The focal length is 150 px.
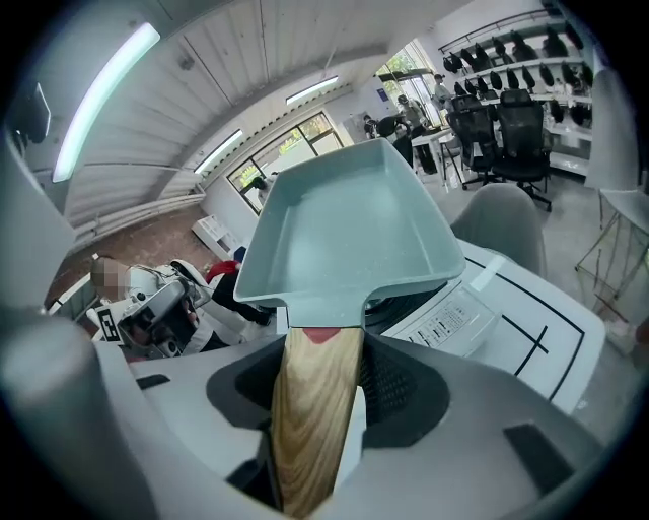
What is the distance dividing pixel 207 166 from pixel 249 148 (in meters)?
1.223

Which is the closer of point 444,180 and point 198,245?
point 444,180

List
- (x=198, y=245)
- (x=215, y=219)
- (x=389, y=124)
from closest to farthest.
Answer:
(x=389, y=124) → (x=198, y=245) → (x=215, y=219)

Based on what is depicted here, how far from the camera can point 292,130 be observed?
11.811ft

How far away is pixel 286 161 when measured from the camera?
3.950 m

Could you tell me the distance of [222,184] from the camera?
368.9 centimetres

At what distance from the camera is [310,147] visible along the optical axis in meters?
3.936

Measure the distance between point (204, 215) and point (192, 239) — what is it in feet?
4.220

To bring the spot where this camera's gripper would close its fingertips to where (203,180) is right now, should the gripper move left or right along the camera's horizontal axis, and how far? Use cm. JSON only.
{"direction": "left", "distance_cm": 340.8}

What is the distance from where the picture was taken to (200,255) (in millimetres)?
2783

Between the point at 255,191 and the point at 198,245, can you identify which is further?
the point at 255,191

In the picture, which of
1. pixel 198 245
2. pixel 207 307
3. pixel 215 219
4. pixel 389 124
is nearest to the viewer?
pixel 389 124

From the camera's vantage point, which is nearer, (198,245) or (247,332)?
(247,332)

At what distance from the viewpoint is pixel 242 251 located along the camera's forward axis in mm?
2782

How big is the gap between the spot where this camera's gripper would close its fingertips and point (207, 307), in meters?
2.389

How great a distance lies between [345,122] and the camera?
331.2 centimetres

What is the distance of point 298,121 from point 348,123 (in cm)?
139.5

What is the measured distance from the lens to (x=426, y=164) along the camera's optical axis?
8.017 ft

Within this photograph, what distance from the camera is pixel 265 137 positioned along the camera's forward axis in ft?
11.118

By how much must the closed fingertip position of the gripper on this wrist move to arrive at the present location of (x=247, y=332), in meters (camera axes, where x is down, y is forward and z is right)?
(1.037, 1.926, -1.155)

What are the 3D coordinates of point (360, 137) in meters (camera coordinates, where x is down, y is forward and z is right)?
(-3.380, 3.553, 0.964)

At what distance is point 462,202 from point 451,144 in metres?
0.875

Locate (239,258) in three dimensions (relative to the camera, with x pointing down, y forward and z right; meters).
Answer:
(-0.023, 2.715, -1.639)

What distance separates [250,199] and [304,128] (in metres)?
2.654

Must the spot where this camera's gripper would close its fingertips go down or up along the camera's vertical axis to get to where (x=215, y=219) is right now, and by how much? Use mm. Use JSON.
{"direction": "up", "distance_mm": 1145}

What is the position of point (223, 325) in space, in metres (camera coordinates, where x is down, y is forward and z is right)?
(0.915, 1.814, -1.419)

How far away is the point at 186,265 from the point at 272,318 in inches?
50.96
